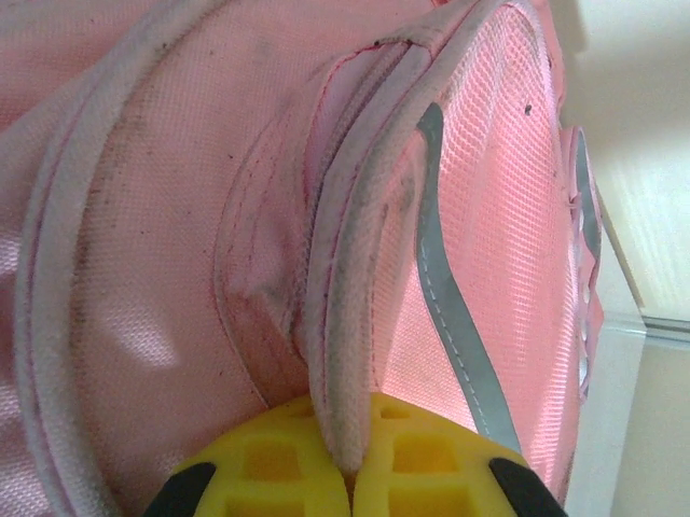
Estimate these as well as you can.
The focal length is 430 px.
From the camera's point of view, is the surface at (304,461) or the surface at (578,87) farther away?

The surface at (578,87).

Find the depth of the surface at (230,459). [millimeters]

Roughly 65 millimeters.

How far is the surface at (588,407) from where the picture was taken? [millimeters]

Roughly 528 millimeters.

What's the straight distance from the surface at (578,87) over to the surface at (181,357)? [millimeters]

Roughly 490 millimeters.

